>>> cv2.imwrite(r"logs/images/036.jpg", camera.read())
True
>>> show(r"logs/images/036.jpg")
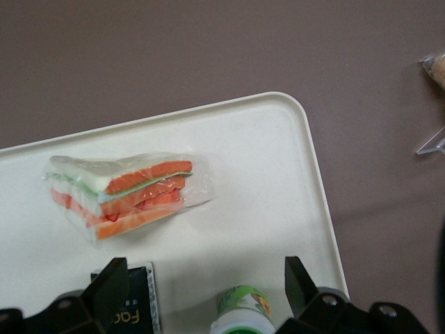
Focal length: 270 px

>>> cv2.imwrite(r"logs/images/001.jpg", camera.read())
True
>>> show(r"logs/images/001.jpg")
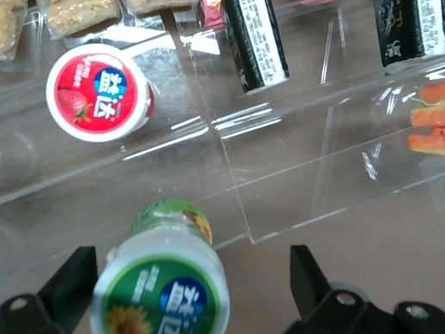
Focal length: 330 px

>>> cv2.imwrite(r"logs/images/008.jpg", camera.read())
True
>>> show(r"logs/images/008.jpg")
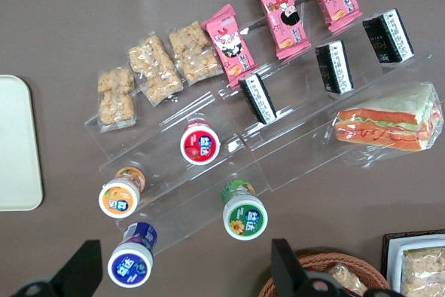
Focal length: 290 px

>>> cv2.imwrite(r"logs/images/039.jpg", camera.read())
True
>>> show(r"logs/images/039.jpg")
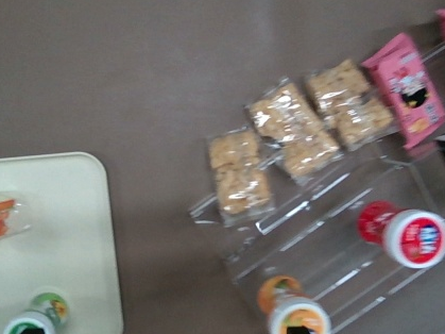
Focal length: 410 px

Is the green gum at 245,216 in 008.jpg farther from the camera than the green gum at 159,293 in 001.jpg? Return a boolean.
True
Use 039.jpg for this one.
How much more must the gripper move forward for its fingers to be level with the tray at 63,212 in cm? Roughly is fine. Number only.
38
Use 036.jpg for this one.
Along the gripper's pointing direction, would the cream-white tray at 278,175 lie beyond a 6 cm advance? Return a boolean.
True
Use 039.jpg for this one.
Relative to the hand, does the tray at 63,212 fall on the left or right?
left
